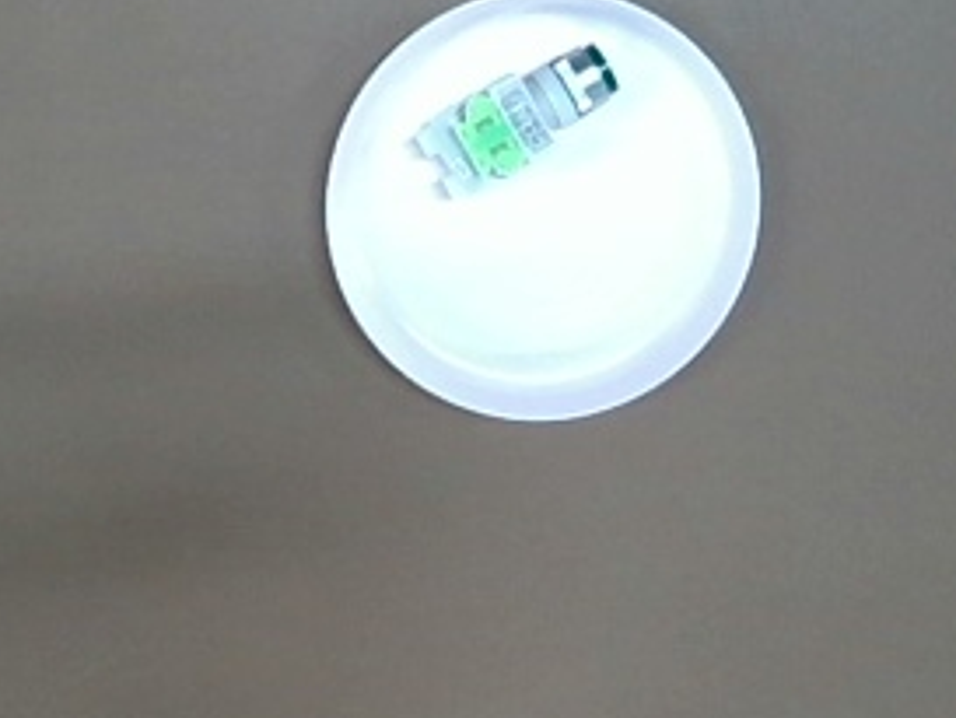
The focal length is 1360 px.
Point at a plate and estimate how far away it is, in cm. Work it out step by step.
Location: (551, 295)
Opposite edges: (327, 203), (758, 203)
Apparent size = 758 - 327 = 431 px
Actual size ≈ 18.3 cm
Distance = focal length · actual size / apparent size = 1360 · 18.3 / 431 = 57.7 cm
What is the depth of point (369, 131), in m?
0.580
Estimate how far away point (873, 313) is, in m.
0.599
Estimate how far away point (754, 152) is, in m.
0.585
